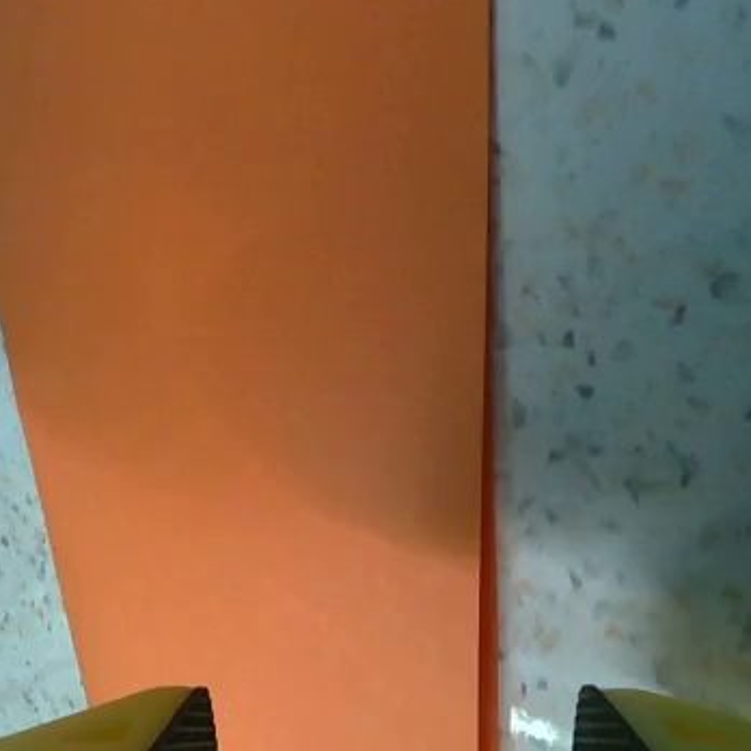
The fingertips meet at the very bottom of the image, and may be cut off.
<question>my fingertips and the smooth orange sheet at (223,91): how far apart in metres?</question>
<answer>0.078 metres</answer>
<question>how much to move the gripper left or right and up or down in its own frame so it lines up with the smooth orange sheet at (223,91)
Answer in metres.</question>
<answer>left: 0.021 metres / up: 0.062 metres</answer>
